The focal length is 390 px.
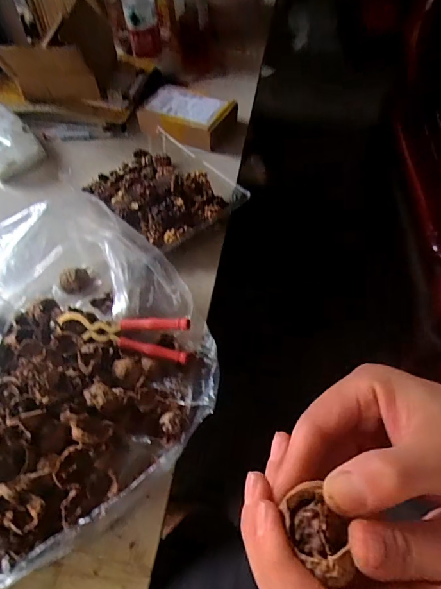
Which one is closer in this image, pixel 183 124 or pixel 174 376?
pixel 174 376

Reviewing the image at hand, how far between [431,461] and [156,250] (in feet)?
1.17

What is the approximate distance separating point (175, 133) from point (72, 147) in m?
0.18

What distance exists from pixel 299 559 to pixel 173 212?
1.373 ft

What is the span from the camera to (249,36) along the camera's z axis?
0.81 meters

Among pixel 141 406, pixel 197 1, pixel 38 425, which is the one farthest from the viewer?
pixel 197 1

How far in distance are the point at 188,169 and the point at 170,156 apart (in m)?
0.04

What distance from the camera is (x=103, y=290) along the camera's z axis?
0.49 meters

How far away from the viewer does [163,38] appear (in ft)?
2.71

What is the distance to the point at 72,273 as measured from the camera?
0.49 m

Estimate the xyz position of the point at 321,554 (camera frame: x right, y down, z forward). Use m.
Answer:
(0.039, 0.101, 0.151)

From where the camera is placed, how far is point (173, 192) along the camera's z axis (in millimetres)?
532

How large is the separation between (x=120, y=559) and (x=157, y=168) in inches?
19.25

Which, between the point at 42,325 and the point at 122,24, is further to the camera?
the point at 122,24

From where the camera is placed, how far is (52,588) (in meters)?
0.33

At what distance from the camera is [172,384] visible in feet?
1.36

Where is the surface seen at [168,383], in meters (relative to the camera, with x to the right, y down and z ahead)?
(-0.056, 0.094, 0.413)

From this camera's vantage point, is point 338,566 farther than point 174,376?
No

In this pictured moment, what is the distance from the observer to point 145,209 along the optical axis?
0.51 m

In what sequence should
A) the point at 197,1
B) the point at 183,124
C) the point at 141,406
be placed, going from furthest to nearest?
1. the point at 197,1
2. the point at 183,124
3. the point at 141,406

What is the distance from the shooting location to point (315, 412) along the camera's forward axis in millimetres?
199

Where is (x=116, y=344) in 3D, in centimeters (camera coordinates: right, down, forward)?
(-11.5, 5.5, 42.7)

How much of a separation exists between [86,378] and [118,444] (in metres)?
0.08
